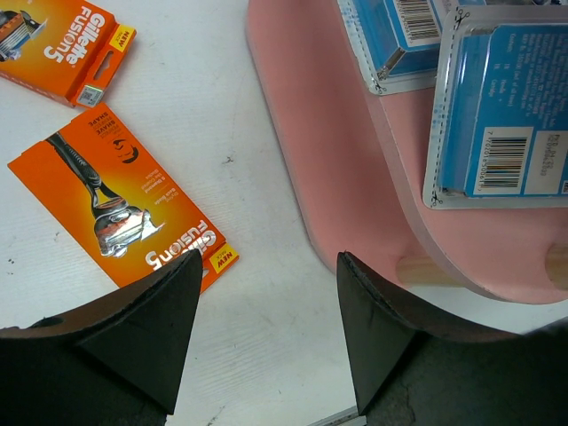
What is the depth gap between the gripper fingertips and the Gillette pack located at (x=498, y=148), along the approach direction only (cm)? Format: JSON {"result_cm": 6.1}
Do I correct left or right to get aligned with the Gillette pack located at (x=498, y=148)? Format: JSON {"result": "right"}
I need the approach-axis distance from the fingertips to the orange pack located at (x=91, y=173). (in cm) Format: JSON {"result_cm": 14.6}
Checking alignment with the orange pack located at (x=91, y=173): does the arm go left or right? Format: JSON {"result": "left"}
